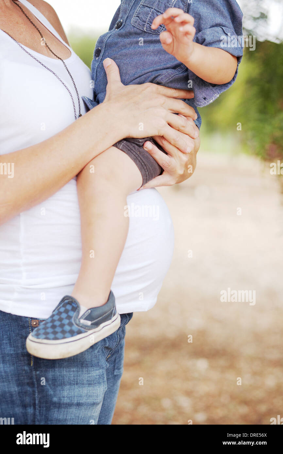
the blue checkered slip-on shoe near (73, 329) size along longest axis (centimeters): 14
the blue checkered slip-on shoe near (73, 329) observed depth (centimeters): 92
